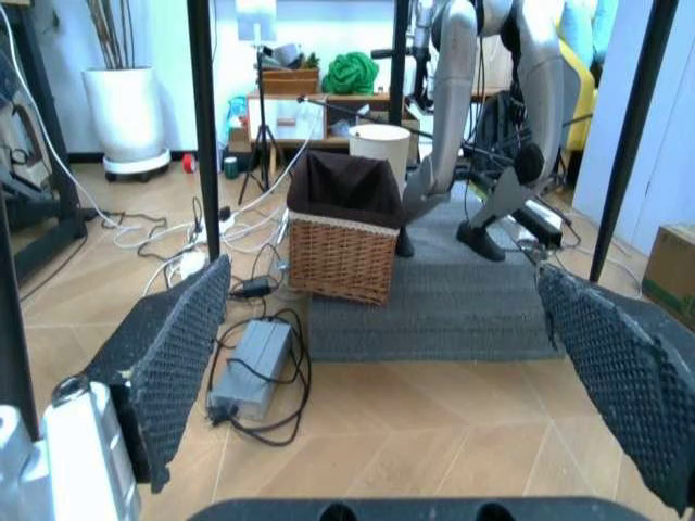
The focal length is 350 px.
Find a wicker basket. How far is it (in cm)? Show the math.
Position in the image: (341, 257)
Edge pixels: (290, 250), (392, 267)
Apparent size = √((392 - 290)² + (267 - 250)²) = 103 px
Actual size ≈ 28.2 cm
Depth = focal length × actual size / apparent size = 350 × 28.2 / 103 = 95.8 cm
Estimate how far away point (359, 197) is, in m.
1.30
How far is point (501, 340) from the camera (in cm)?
99.1
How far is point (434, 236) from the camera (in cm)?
135.0
